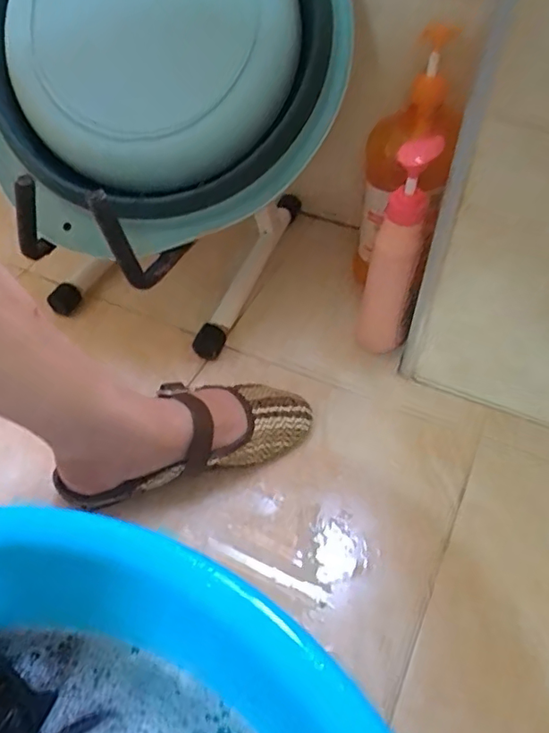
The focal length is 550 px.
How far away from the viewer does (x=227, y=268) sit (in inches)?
29.59

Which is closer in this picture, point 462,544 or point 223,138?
point 462,544

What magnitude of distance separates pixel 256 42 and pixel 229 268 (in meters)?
0.306

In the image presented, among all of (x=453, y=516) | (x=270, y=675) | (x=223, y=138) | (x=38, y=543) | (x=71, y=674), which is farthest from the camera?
(x=223, y=138)

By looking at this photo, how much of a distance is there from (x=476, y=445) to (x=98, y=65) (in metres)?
0.581

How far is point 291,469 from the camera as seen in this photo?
21.08 inches

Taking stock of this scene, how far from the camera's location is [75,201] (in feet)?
1.734

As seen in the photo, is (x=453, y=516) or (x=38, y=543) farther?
(x=453, y=516)

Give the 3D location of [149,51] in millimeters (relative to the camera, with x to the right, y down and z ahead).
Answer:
(-134, -338, 593)

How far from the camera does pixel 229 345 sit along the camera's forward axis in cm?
64.0

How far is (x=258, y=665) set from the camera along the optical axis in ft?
0.886

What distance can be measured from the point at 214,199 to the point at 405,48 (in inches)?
8.95

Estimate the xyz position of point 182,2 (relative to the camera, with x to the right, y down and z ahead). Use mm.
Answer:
(-91, -362, 550)

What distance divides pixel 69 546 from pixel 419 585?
292 millimetres

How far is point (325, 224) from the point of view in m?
0.795

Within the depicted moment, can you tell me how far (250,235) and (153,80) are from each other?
0.687ft

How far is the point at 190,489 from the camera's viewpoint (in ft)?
1.715

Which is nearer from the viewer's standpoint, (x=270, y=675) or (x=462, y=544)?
(x=270, y=675)

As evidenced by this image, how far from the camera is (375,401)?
0.586m

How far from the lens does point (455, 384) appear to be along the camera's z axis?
0.587 m

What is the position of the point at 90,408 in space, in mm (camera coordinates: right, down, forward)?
(-141, 33, 425)

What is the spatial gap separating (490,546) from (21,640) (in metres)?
0.376

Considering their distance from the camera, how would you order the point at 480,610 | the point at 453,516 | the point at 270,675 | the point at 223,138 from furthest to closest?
the point at 223,138, the point at 453,516, the point at 480,610, the point at 270,675
